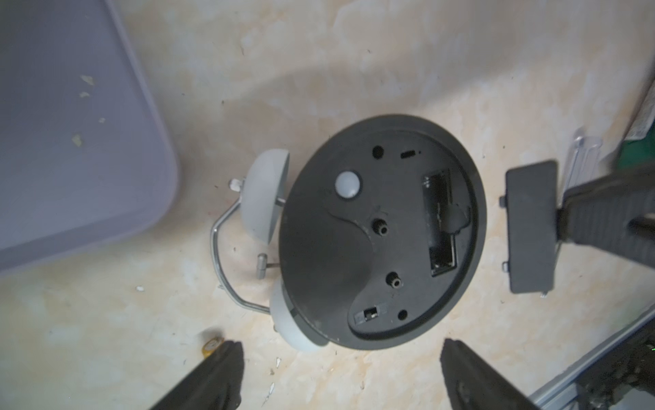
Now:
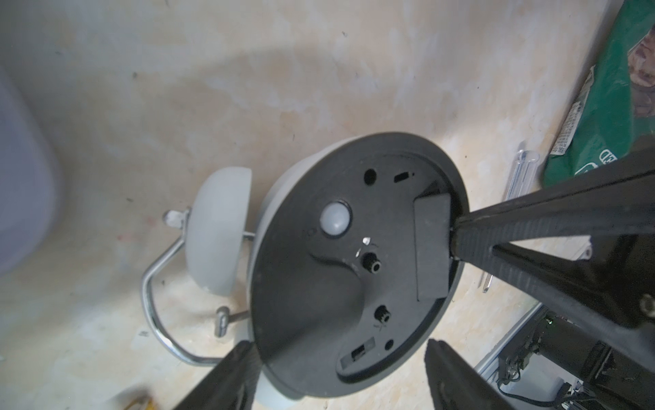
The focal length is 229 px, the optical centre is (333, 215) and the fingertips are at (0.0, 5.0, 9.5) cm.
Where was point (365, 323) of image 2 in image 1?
[377, 285]
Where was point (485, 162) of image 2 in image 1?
[530, 152]
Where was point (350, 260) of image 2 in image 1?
[361, 222]
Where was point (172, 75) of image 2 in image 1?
[244, 99]
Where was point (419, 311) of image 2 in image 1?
[435, 288]
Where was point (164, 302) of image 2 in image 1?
[234, 265]
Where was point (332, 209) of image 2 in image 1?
[345, 176]
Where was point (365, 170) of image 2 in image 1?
[373, 146]
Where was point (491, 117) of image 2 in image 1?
[533, 106]
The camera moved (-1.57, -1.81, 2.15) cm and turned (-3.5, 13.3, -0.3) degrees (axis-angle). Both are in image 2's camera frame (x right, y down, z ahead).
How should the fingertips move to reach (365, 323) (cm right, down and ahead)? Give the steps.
Match in image 1: (377, 285)
Lens distortion: small
With the camera's turn undone = (377, 285) rotated by (3.5, -13.3, 0.3) degrees = (323, 269)
Shift in y = 269 - 323 = -54 px
Pixels from centre = 269 - 215 = 54 px
Depth = (focal length * move down - pixels from centre * move ahead) / shift = (229 * (-1.81) - 54 * 2.15) / (-54) = (-414.49 - 116.1) / (-54) = -530.59 / (-54) = 9.8 cm
Right of the camera ≈ 1.3 cm
Down from the camera ≈ 4.3 cm
From the fingertips = (right, down, depth) - fingertips = (1.3, 4.3, 9.8) - (0.0, 5.0, 9.5) = (1.3, -0.7, 0.3) cm
Between the fingers? maybe
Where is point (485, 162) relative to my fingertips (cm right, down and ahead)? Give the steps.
Match in image 1: (530, 152)
Lens distortion: small
With the camera's turn undone = (530, 152) rotated by (3.5, -13.3, 0.3) degrees = (454, 148)
Shift in x = 454 - 485 = -31 px
Pixels from centre = 454 - 333 = 121 px
Depth = (focal length * move right - pixels from centre * move ahead) / shift = (229 * (-1.57) - 121 * 2.15) / (-31) = (-359.53 - 260.15) / (-31) = -619.68 / (-31) = 20.0 cm
Right of the camera ≈ 13.2 cm
Down from the camera ≈ -4.3 cm
From the fingertips = (right, down, depth) - fingertips = (13.2, -4.3, 20.0) - (0.0, 5.0, 9.5) = (13.2, -9.3, 10.5) cm
Between the fingers? no
